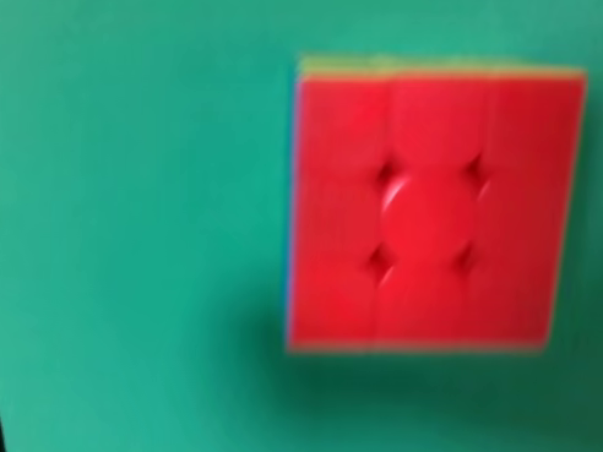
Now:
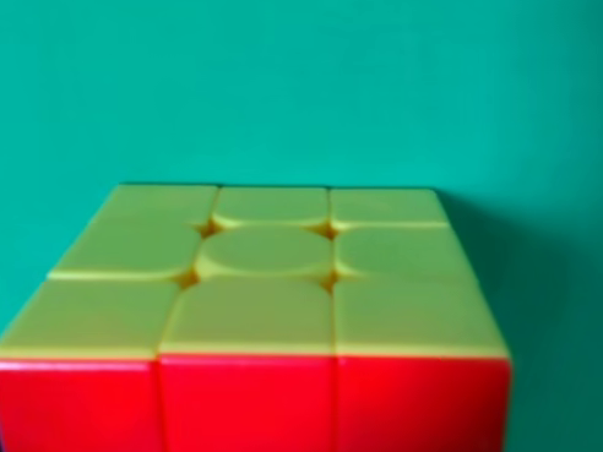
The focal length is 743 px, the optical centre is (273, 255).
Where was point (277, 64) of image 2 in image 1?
out of view
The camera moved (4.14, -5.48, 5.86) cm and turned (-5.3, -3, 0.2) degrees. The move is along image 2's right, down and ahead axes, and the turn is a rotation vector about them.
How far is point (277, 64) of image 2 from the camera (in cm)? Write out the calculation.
Same point in image 1: out of view, so can't triangulate
Depth ≈ 12.0 cm
